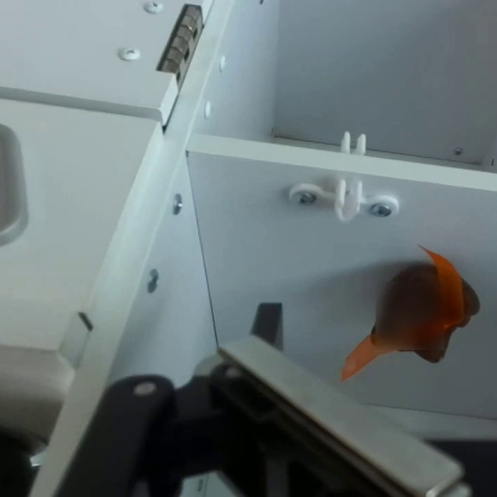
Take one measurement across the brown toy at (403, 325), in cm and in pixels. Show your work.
True span ≈ 3.7 cm
Edge pixels: (378, 306), (443, 356)
Span in the image = √((443 − 378)² + (356 − 306)²) = 82 px
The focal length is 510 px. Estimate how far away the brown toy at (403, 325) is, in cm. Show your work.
Depth = focal length × true span / span in the image = 510 × 3.7 / 82 = 23.0 cm
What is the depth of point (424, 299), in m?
0.224
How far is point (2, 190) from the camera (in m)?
0.151
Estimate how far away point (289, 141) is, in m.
0.570
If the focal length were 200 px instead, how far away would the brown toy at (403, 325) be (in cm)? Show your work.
Depth = focal length × true span / span in the image = 200 × 3.7 / 82 = 9.0 cm
